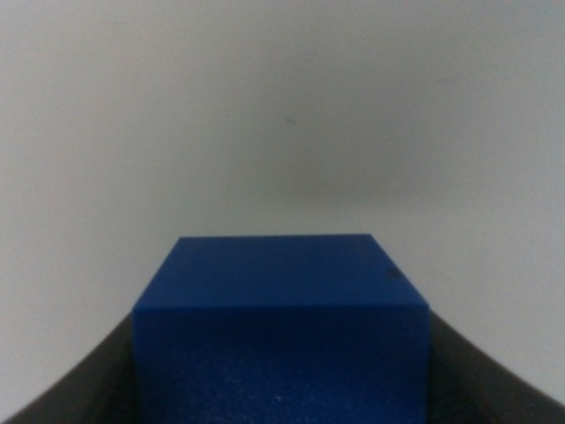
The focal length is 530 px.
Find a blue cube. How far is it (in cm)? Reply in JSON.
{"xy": [280, 318], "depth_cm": 9.9}
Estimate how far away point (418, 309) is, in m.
0.100
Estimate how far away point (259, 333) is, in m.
0.099
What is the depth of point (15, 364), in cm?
21.1
